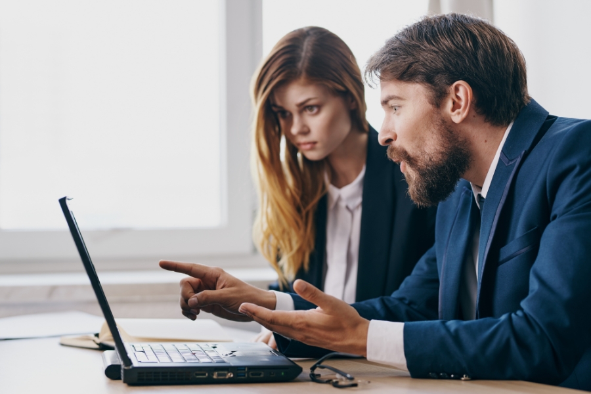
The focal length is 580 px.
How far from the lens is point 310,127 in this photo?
1.80m

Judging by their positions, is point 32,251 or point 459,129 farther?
point 32,251

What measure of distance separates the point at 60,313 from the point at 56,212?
0.61 m

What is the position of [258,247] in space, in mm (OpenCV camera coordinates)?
(-130, 176, 2039)

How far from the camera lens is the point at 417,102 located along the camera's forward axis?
1.33 metres

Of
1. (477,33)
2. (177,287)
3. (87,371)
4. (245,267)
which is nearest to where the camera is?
(87,371)

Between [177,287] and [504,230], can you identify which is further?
[177,287]

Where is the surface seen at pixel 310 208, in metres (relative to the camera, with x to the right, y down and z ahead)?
(0.05, 0.04, 1.90)

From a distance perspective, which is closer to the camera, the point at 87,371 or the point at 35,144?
the point at 87,371

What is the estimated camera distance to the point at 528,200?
112cm

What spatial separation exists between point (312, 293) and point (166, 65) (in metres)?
1.70

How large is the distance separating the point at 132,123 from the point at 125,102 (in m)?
0.09

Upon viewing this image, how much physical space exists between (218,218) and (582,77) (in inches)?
57.4

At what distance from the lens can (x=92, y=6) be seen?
234cm

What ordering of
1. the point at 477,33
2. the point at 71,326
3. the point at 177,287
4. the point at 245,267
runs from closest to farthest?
the point at 477,33 → the point at 71,326 → the point at 177,287 → the point at 245,267

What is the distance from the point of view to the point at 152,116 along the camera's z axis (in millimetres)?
2387

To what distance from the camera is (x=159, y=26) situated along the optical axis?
2396 mm

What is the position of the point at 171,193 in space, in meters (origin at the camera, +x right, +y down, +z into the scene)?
(-0.51, -0.01, 2.40)

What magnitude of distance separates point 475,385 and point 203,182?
1693 millimetres

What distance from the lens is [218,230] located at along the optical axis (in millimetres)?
2410

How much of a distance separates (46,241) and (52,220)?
90 millimetres

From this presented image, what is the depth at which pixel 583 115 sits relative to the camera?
1.72 m

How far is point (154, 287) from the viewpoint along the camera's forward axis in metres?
2.06
